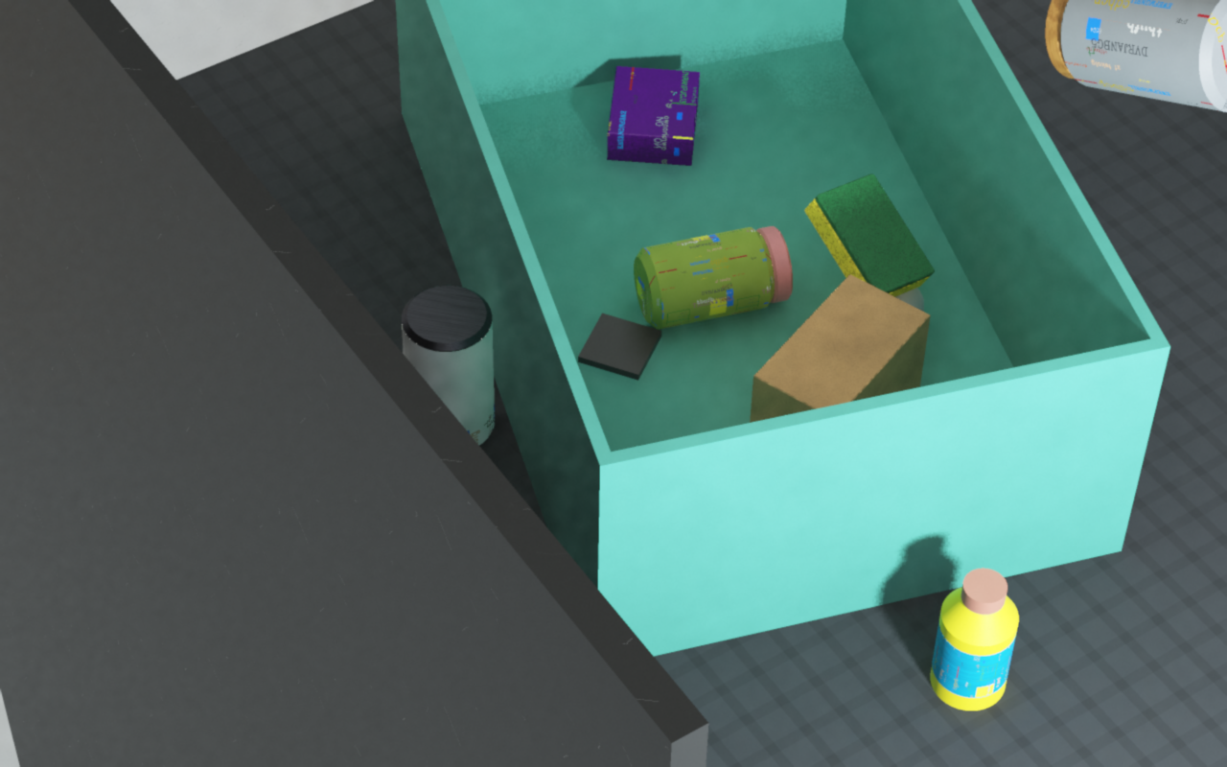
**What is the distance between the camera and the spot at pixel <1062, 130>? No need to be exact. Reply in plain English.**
The picture puts the spot at pixel <1062, 130> at a depth of 2.3 meters.

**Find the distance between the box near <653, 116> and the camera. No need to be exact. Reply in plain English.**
In this image, the depth of the box near <653, 116> is roughly 2.3 meters.

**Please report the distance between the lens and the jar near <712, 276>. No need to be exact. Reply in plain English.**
From the lens, the jar near <712, 276> is about 2.1 meters away.

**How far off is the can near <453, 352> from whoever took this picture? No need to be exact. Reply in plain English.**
The can near <453, 352> has a depth from the camera of 2.0 meters.

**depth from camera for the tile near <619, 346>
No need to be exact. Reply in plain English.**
The tile near <619, 346> appears at a camera distance of 2.2 meters.

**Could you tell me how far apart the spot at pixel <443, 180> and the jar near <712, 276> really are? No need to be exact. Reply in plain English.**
Going straight from the spot at pixel <443, 180> to the jar near <712, 276> covers 0.2 meters.

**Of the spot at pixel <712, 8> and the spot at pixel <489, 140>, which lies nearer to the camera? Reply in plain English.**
Of the spot at pixel <712, 8> and the spot at pixel <489, 140>, the lower depth value goes to the spot at pixel <489, 140>.

